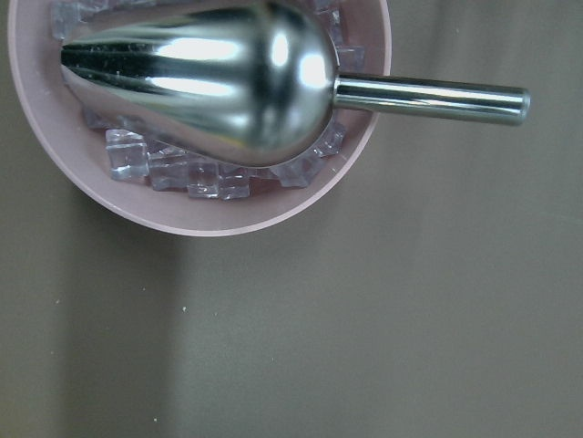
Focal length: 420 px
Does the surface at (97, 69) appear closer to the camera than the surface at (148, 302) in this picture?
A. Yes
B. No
A
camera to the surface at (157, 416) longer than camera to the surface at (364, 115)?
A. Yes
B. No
A
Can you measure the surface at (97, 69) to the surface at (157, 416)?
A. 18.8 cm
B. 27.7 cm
B
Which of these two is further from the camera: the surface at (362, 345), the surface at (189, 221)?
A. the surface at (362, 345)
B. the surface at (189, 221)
A
